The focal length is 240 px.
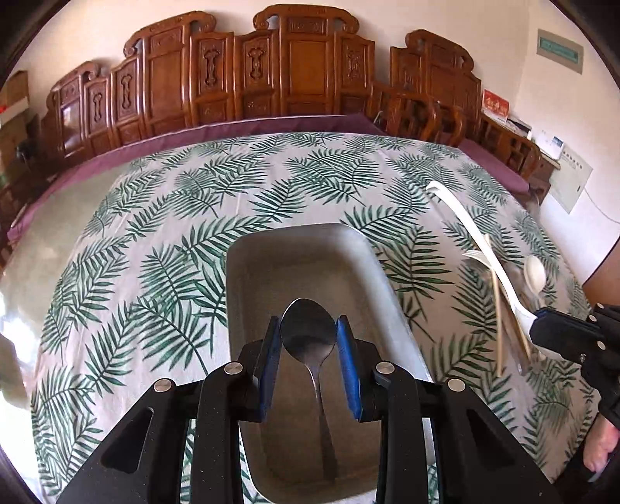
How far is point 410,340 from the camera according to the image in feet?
0.482

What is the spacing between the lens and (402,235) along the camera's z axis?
0.294 metres

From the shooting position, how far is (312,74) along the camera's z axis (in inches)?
34.95

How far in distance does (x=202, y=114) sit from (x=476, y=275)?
1.237m

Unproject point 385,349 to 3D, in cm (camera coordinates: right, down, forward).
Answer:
(6.5, 7.4, 18.9)

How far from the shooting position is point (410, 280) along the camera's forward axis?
248mm

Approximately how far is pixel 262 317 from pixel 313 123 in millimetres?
961

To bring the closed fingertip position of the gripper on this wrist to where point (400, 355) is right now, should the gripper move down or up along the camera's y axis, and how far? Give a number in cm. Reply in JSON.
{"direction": "down", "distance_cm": 3.5}

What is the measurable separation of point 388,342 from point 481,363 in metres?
0.117

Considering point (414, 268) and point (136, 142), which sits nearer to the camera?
point (414, 268)

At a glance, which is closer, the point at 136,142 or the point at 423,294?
the point at 423,294

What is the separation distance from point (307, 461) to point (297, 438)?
0.021m

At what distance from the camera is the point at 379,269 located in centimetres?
18.8

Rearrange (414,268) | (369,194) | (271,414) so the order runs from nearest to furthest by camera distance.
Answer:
(271,414) < (414,268) < (369,194)

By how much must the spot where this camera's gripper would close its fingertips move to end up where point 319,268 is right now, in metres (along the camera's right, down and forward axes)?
(0.011, -0.030, 0.114)

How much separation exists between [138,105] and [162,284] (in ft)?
4.031

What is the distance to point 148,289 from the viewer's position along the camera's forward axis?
0.221m

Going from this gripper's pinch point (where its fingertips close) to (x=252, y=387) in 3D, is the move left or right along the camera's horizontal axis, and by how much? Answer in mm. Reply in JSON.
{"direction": "left", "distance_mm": 19}

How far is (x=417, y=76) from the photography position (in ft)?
3.016

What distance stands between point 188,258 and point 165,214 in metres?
0.114

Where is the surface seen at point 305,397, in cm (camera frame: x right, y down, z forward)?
(-0.3, 10.5, 16.6)

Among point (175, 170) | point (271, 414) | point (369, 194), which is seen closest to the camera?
point (271, 414)

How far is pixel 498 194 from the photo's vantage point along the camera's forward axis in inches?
16.94

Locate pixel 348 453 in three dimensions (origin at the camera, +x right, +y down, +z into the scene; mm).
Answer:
(30, 143, 136)

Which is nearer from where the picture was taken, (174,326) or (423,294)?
(174,326)

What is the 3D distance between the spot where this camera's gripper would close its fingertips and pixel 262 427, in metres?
0.098

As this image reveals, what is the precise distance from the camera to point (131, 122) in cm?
81.6
